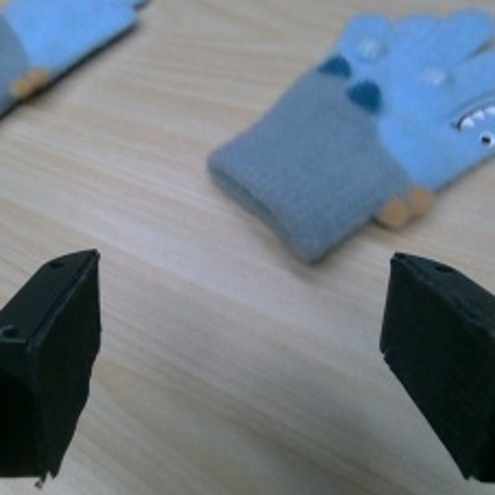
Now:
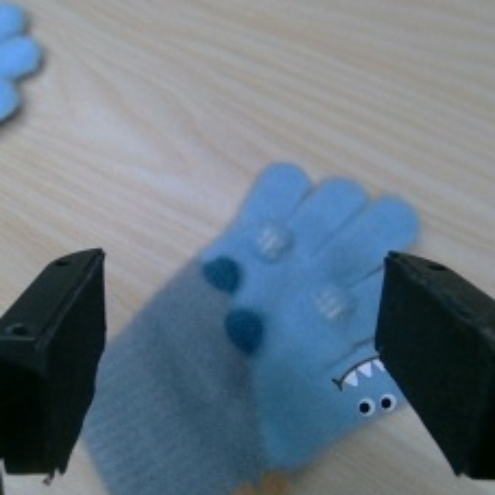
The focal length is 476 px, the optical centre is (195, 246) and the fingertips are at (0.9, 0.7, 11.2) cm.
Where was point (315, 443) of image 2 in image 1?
[448, 166]
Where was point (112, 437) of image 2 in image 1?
[268, 172]
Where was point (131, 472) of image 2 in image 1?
[292, 188]
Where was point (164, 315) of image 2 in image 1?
[291, 103]
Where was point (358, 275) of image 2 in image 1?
[453, 61]
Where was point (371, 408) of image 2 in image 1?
[492, 140]
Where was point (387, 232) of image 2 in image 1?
[468, 32]
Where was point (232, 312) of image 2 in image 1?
[350, 87]
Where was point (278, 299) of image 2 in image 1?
[386, 77]
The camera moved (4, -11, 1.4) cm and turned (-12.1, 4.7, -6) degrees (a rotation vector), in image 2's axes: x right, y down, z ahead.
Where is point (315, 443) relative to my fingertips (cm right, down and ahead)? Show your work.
Match in image 1: (448, 166)
Lens distortion: small
Without the rotation = (448, 166) rotated by (12.1, -4.7, 6) degrees = (424, 89)
Disparity in y = 89 - 443 = -354 px
Pixels from centre = 89 - 246 = -157 px
Depth = (focal length · move down - pixels from centre · move ahead) / disparity = (476 · (-11) - (-157) · 1.4) / (-354) = (-5236 - (-219.8)) / (-354) = -5016.2 / (-354) = 14.2 cm
Right of the camera = (x - centre x) · depth / focal length = (315 - 195) · 14.2 / 476 = 3.6 cm
Down from the camera = (y - centre y) · depth / focal length = (443 - 246) · 14.2 / 476 = 5.9 cm
Offset = (right, down, depth) - fingertips = (3.6, 5.9, 14.2) - (0.9, 0.7, 11.2) = (2.7, 5.2, 3.0) cm
Is that point where the fingertips would close? no
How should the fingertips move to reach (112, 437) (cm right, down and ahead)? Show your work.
Match in image 1: (268, 172)
Lens distortion: small
Without the rotation = (268, 172) rotated by (12.1, -4.7, 6) degrees = (244, 72)
Disparity in y = 72 - 437 = -365 px
Pixels from centre = 72 - 246 = -174 px
Depth = (focal length · move down - pixels from centre · move ahead) / disparity = (476 · (-11) - (-174) · 1.4) / (-365) = (-5236 - (-243.6)) / (-365) = -4992.4 / (-365) = 13.7 cm
Right of the camera = (x - centre x) · depth / focal length = (112 - 195) · 13.7 / 476 = -2.4 cm
Down from the camera = (y - centre y) · depth / focal length = (437 - 246) · 13.7 / 476 = 5.5 cm
Offset = (right, down, depth) - fingertips = (-2.4, 5.5, 13.7) - (0.9, 0.7, 11.2) = (-3.3, 4.8, 2.5) cm
Is that point where the fingertips would close? no
